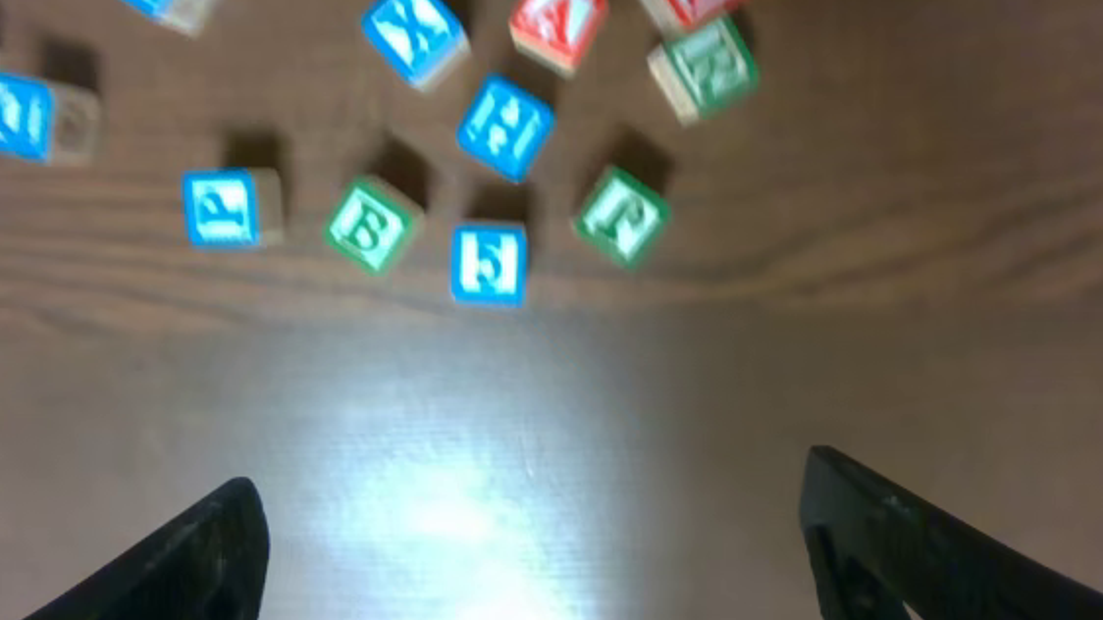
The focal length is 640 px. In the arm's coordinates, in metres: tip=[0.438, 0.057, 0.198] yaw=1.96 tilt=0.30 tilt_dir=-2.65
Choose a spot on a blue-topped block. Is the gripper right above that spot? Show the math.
Blue-topped block: at (489, 246)
Spot straight below the gripper: (527, 299)
Gap right in the image ≈ -0.016 m
Gap up in the image ≈ 0.027 m
Image right, in the arm's axes = (cos(yaw), sin(yaw)) = (cos(1.96), sin(1.96)) = (-0.379, 0.925)
Image up, in the arm's axes = (-sin(yaw), cos(yaw)) = (-0.925, -0.379)
Move = gap right × image right + gap up × image up = -0.016 × (-0.379, 0.925) + 0.027 × (-0.925, -0.379) = (-0.019, -0.025) m
Target = tip + move = (0.438, 0.057) + (-0.019, -0.025) = (0.419, 0.032) m
Distance to move = √((-0.019)² + (-0.025)²) = 0.031 m
Lined up (within 0.02 m)? 0.031 ≥ 0.02, so no
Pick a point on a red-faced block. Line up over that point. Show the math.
Red-faced block: at (560, 16)
Spot straight below the gripper: (527, 299)
Gap right in the image ≈ 0.011 m
Gap up in the image ≈ 0.117 m
Image right, in the arm's axes = (cos(yaw), sin(yaw)) = (cos(1.96), sin(1.96)) = (-0.379, 0.925)
Image up, in the arm's axes = (-sin(yaw), cos(yaw)) = (-0.925, -0.379)
Move = gap right × image right + gap up × image up = 0.011 × (-0.379, 0.925) + 0.117 × (-0.925, -0.379) = (-0.112, -0.034) m
Target = tip + move = (0.438, 0.057) + (-0.112, -0.034) = (0.326, 0.023) m
Distance to move = √((-0.112)² + (-0.034)²) = 0.117 m
Lined up to begin with (within 0.02 m)? 0.117 ≥ 0.02, so no
